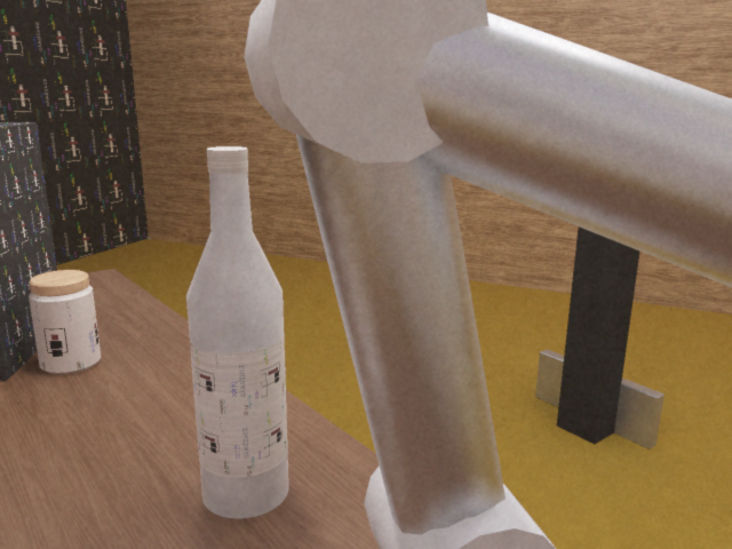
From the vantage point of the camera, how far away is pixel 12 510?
0.52 m

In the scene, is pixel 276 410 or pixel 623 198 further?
pixel 276 410

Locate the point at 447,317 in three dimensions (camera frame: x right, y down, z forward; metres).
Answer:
(0.036, 0.019, 0.270)

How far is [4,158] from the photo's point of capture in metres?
0.76

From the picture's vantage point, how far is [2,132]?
2.481 ft

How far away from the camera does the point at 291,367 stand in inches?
110.14

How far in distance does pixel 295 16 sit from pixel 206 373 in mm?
339

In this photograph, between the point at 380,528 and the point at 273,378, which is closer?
the point at 380,528

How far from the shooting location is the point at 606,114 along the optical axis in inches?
8.31

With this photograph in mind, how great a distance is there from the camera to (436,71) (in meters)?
0.22

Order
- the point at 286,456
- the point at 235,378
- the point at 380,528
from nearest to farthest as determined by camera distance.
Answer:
the point at 380,528
the point at 235,378
the point at 286,456

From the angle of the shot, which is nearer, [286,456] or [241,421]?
[241,421]

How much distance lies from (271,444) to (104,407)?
0.28 m

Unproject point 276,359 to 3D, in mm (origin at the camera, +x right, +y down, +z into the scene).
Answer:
(-72, 69, 498)

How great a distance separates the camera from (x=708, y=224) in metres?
0.21

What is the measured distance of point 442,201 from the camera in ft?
0.84

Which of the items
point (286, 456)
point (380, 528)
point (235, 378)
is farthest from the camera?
point (286, 456)

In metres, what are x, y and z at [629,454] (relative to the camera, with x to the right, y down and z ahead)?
(0.917, 0.627, 2.152)

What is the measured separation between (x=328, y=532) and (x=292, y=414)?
19.6cm

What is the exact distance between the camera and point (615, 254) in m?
2.01

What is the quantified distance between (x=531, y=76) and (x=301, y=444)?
1.613 ft

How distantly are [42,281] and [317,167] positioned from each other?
619mm

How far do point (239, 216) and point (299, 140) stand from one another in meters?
0.22
